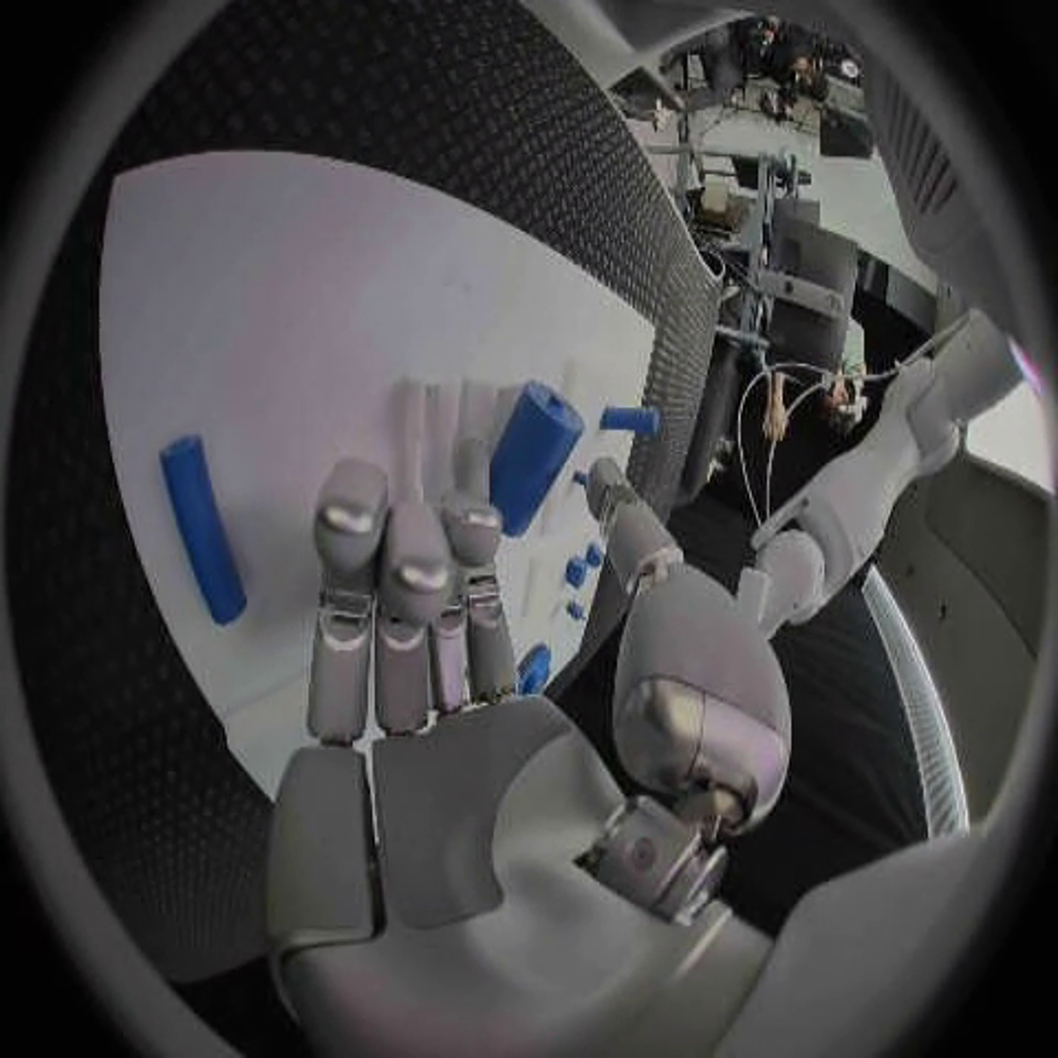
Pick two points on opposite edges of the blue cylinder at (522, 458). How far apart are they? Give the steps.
Actual size ≈ 3.3 cm
Edges: (496, 445), (555, 475)
Size in pixels = √((555 - 496)² + (475 - 445)²) = 66 px
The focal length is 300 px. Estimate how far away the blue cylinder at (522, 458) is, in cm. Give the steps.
Distance = focal length · actual size / size in pixels = 300 · 3.3 / 66 = 15.0 cm
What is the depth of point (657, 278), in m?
0.25
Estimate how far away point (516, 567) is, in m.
0.23
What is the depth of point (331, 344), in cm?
8.6
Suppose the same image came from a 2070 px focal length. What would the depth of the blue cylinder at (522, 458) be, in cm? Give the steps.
Distance = focal length · actual size / size in pixels = 2070 · 3.3 / 66 = 103.5 cm
